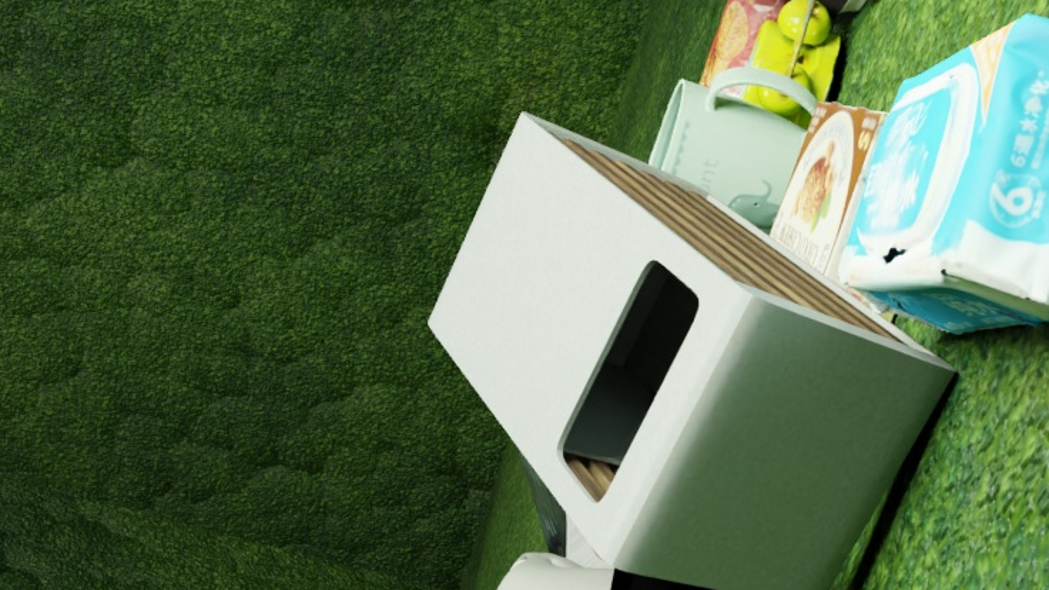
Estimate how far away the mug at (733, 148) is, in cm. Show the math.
Endpoints: (765, 69), (716, 200)
Actual size ≈ 8.7 cm
Size in pixels = √((765 - 716)² + (200 - 69)²) = 140 px
Focal length ≈ 1310 px
Depth = focal length × actual size / size in pixels = 1310 × 8.7 / 140 = 81.4 cm
